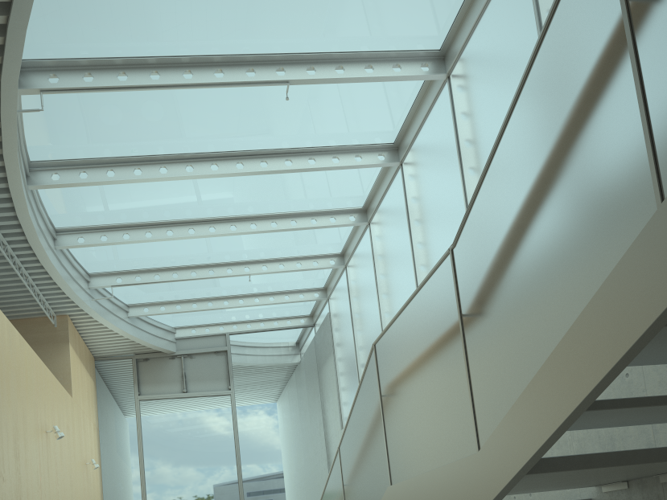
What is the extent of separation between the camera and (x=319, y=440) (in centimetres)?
1441

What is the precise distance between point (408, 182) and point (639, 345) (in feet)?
23.6

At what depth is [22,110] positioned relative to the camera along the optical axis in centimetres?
677

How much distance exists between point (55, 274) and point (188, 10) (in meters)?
4.72

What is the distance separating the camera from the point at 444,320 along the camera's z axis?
3497 mm

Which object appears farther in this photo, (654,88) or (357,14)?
(357,14)

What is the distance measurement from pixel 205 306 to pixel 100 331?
6.57ft

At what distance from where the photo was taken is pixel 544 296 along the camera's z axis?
2540 millimetres

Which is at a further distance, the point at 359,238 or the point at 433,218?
the point at 359,238

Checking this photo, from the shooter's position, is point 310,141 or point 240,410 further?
point 240,410

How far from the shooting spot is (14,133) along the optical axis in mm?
6837

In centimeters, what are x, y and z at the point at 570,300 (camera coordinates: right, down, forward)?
(81, 17, 236)

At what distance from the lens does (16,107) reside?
6527 mm

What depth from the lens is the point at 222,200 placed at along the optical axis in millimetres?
9944

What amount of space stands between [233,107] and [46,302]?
498 cm

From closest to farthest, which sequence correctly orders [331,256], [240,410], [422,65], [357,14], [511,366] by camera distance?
[511,366] → [357,14] → [422,65] → [331,256] → [240,410]

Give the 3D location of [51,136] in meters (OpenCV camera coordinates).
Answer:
(-2.99, -1.14, 7.94)

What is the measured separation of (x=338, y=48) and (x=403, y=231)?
2.57 meters

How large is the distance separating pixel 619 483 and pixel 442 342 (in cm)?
198

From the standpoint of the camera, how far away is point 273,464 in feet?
46.0

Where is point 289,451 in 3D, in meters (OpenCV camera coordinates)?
(-0.96, 4.21, 14.19)

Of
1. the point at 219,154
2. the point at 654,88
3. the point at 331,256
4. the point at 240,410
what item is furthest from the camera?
the point at 240,410

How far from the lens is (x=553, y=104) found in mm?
2562
